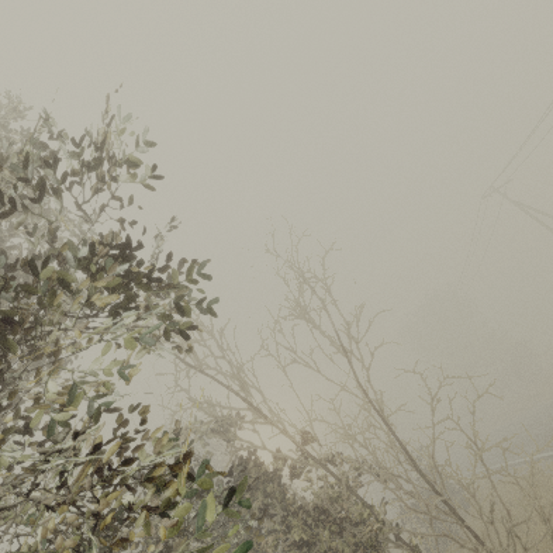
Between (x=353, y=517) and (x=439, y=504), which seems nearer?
(x=353, y=517)

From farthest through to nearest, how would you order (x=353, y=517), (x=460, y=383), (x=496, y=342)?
(x=460, y=383) > (x=496, y=342) > (x=353, y=517)

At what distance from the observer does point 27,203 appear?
7787mm

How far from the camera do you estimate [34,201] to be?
11.2 feet

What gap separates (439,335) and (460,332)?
354cm

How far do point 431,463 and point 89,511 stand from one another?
871 centimetres

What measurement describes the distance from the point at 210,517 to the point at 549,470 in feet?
76.9

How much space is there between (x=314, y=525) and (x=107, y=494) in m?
7.82

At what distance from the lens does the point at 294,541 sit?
9.46m

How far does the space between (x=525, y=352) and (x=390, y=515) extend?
74.9ft

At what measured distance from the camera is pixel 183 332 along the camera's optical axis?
13.7 feet

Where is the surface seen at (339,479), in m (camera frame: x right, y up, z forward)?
(1.21, -4.07, 9.94)

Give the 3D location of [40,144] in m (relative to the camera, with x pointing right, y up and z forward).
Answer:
(-2.57, 1.44, 4.51)

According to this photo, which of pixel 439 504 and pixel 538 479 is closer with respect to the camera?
pixel 538 479

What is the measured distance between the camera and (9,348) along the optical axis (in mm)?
3344

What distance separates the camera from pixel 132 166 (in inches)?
143

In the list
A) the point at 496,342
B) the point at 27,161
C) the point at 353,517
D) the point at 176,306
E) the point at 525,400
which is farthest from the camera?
the point at 496,342

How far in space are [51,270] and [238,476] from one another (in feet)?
26.3

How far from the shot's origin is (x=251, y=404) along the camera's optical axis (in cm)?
1024

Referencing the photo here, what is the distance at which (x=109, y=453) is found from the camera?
2769 millimetres

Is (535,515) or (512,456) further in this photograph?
(512,456)
